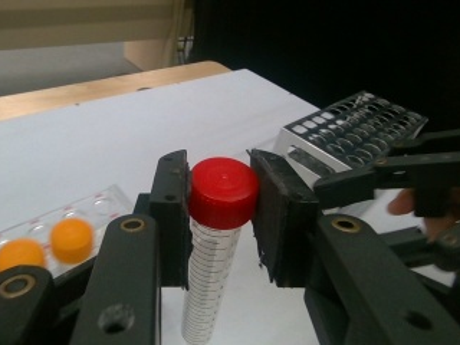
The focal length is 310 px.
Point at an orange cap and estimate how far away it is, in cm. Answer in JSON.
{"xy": [71, 236], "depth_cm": 15.1}
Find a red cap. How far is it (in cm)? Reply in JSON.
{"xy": [223, 178], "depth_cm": 10.2}
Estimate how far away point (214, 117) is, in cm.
51.0
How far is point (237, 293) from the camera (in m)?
0.277
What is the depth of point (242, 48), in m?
1.362
